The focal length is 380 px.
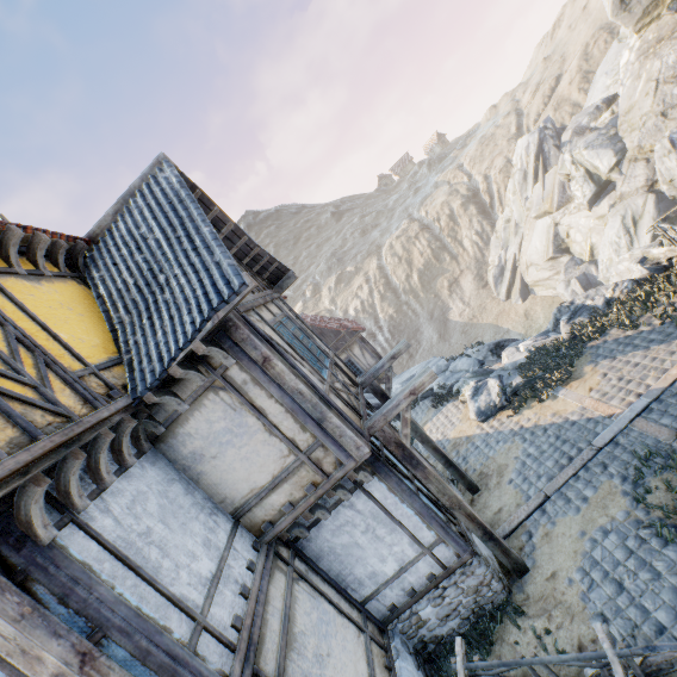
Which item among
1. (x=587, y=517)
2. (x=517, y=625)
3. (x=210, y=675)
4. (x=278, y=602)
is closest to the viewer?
(x=210, y=675)

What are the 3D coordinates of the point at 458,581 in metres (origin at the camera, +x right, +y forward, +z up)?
(2.15, 6.72, -4.32)

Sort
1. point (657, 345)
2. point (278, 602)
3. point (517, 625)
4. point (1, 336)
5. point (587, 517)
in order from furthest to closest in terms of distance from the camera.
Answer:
point (657, 345) → point (587, 517) → point (517, 625) → point (278, 602) → point (1, 336)

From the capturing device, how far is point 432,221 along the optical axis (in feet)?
192

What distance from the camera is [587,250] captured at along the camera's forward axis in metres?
30.2

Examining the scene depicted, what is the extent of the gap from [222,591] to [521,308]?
37398 millimetres

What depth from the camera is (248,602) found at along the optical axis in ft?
16.2

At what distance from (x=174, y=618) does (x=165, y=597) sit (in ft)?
0.74

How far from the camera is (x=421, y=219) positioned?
62.9 m

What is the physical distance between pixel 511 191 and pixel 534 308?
15265mm

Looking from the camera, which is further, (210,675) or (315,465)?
(315,465)

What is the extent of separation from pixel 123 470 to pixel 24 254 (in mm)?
3762

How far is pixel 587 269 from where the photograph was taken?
2963 cm

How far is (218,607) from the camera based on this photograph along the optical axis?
458 cm

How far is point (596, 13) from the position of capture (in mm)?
47745

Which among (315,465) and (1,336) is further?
(315,465)

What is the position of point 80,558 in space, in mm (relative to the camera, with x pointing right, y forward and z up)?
(-2482, 3757, -2121)

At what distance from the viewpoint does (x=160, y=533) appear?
187 inches

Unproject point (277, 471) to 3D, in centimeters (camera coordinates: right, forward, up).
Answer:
(-94, 595, -206)

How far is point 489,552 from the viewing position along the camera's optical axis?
7629mm

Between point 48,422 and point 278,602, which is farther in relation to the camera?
point 278,602

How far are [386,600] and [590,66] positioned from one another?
5757 cm

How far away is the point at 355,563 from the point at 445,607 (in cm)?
178
